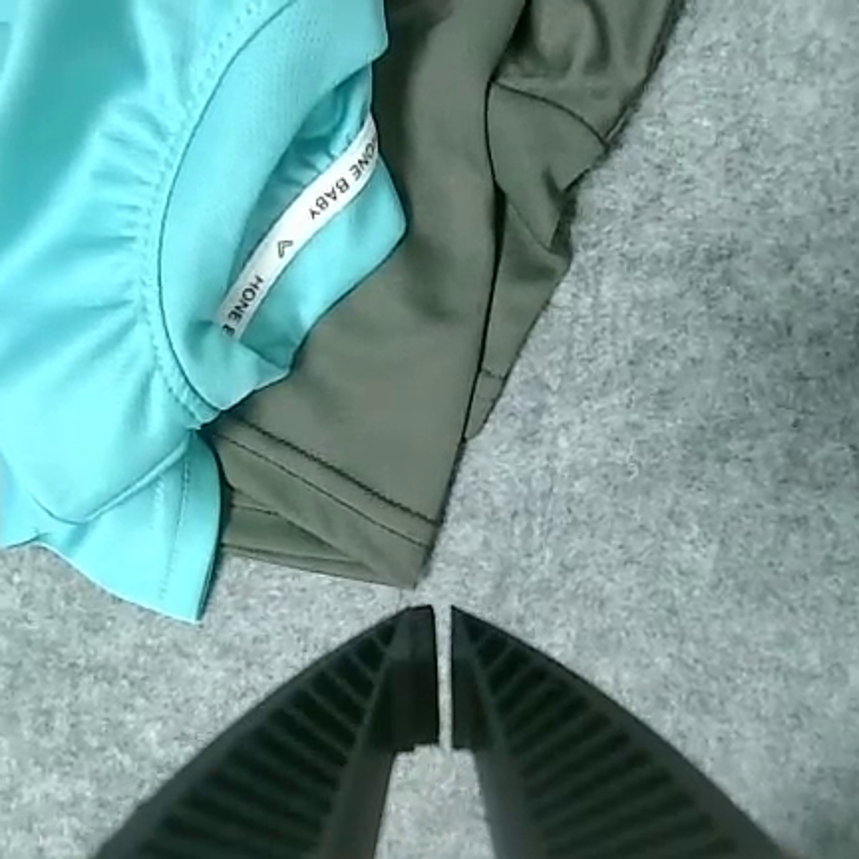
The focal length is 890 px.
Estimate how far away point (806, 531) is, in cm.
22.6
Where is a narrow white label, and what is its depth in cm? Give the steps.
Pixel: (297, 223)
Opposite edges: (221, 323), (375, 138)
Size in the image = sqrt((375 - 221)^2 + (323 - 138)^2) = 241 px
Physical size ≈ 6.0 cm
Depth = focal length * physical size / size in the image = 890 * 6.0 / 241 = 22.2 cm
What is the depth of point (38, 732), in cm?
27.3
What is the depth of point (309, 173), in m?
0.217
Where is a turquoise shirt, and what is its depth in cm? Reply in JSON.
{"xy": [96, 261], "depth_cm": 21.0}
